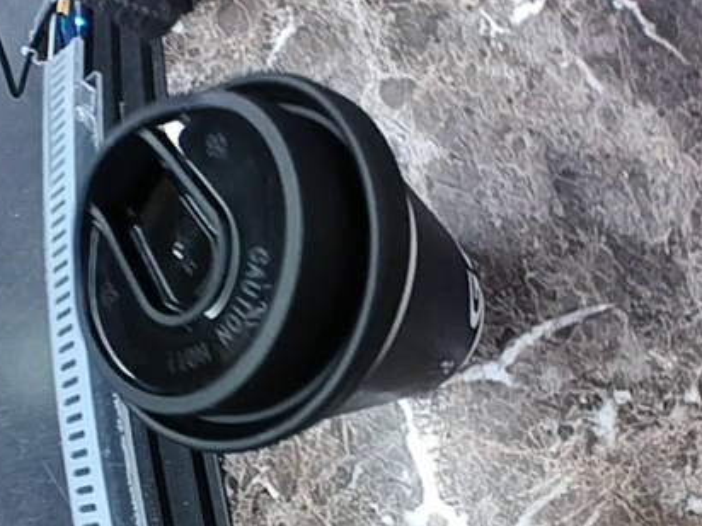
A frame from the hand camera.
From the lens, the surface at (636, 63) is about 196 mm away.
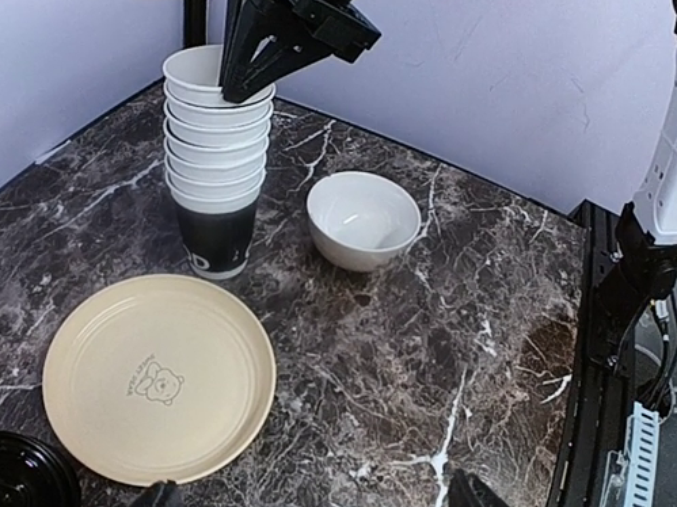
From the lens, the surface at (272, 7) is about 236 mm away.
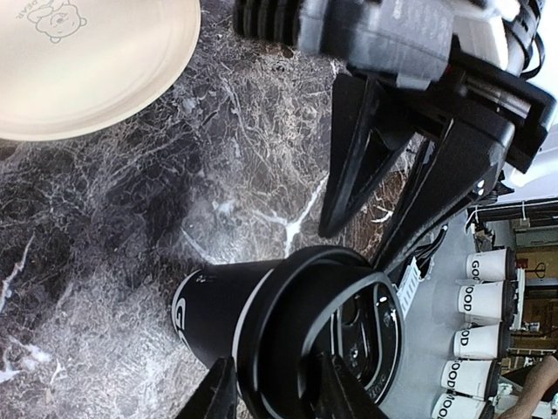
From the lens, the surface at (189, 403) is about 63 mm away.
